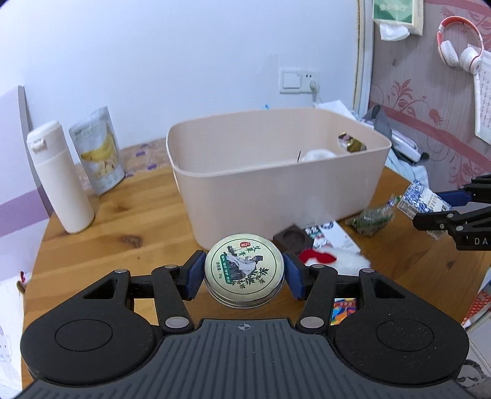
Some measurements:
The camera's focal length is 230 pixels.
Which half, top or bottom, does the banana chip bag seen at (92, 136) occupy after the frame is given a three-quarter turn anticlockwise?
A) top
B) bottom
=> A
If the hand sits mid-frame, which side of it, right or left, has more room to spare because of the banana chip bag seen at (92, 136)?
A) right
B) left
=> A
